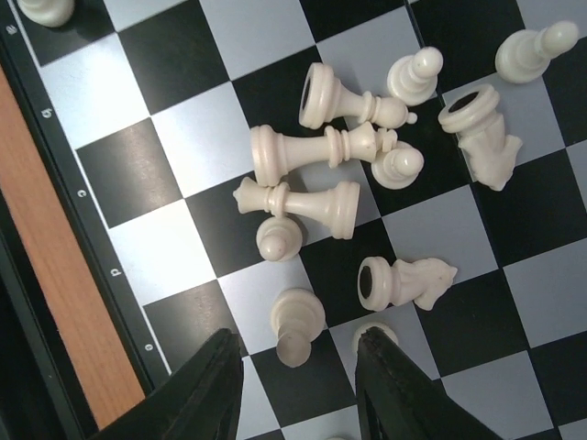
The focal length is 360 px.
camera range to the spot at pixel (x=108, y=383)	15.9 centimetres.
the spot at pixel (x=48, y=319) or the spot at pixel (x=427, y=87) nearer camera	The spot at pixel (x=427, y=87).
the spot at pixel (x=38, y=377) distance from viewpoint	18.0 centimetres.
